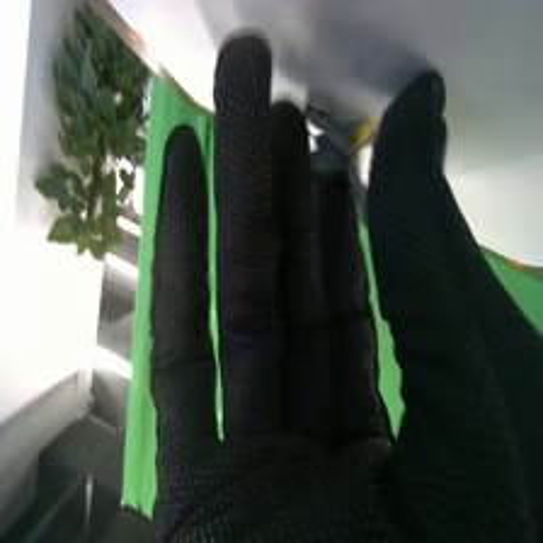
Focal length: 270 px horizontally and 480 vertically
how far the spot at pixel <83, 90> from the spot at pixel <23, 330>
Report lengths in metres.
about 1.34 m
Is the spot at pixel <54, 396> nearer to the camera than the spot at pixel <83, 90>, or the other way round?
the spot at pixel <83, 90>
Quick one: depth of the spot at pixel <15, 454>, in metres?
about 2.58 m
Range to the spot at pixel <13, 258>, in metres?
about 2.26 m
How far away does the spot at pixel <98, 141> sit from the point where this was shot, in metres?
about 2.44 m
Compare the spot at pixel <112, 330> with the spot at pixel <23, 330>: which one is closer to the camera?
the spot at pixel <23, 330>
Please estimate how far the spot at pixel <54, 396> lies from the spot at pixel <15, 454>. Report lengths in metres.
about 0.43 m
